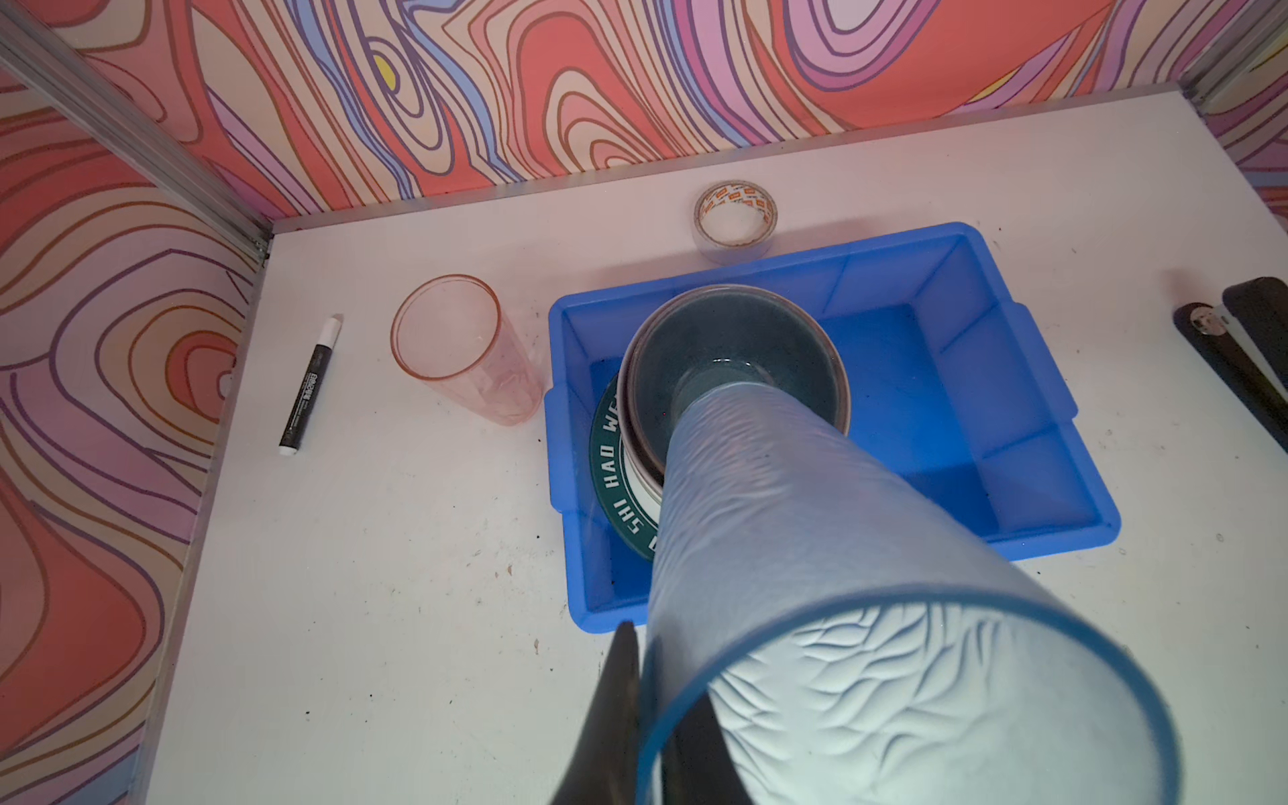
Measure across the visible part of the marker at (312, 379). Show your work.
Actual span ≈ 14.9 cm
Edges: (285, 455), (336, 315)
Apparent span = √((336 - 285)² + (455 - 315)²) = 149 px
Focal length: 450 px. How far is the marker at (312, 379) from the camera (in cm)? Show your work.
Distance = focal length × actual span / apparent span = 450 × 14.9 / 149 = 45.0 cm
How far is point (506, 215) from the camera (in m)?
0.549
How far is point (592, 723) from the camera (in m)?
0.067
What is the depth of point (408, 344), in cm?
34.5
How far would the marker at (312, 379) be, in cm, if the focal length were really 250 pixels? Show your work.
Distance = focal length × actual span / apparent span = 250 × 14.9 / 149 = 25.0 cm
